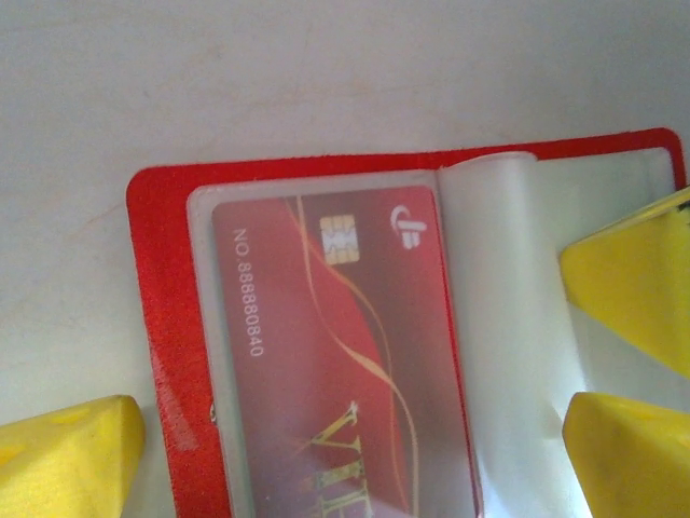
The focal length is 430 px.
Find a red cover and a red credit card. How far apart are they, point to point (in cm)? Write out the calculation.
Red cover: pixel (159, 191), depth ~ 9.5 cm
Red credit card: pixel (346, 367), depth ~ 9.6 cm
Difference in the image plane ~ 5.8 cm
Depth difference = 9.6 - 9.5 = 0.1 cm
Straight-line distance = sqrt(difference in the image plane**2 + depth difference**2) = sqrt(5.8**2 + 0.1**2) = 5.8 cm
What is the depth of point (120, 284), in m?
0.098
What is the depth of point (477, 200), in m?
0.109
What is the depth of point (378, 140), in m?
0.114
